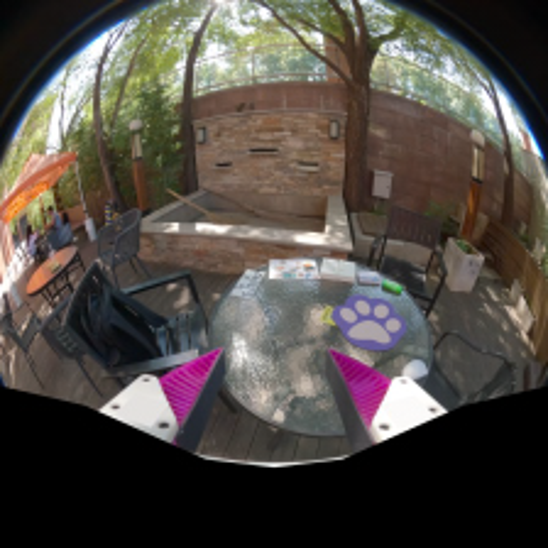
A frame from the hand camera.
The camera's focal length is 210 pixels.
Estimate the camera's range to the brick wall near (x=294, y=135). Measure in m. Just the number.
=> 2.82
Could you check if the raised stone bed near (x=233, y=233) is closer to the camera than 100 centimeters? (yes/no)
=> No
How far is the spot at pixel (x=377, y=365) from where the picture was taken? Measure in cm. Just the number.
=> 53
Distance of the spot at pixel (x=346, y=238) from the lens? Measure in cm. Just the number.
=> 182
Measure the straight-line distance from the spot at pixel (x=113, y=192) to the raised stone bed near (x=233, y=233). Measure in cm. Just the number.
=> 337
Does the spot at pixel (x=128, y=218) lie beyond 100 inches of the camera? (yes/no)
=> No
